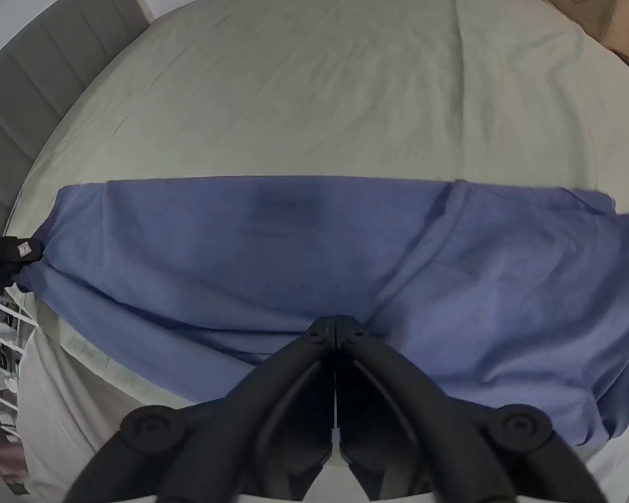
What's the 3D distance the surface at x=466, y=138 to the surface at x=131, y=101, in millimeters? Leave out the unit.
512
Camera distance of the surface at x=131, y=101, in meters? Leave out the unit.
0.344
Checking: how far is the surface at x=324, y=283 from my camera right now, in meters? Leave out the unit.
0.163
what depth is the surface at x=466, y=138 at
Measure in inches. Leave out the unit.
7.1
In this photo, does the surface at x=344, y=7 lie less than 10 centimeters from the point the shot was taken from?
no
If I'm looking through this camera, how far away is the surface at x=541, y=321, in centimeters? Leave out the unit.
12.1
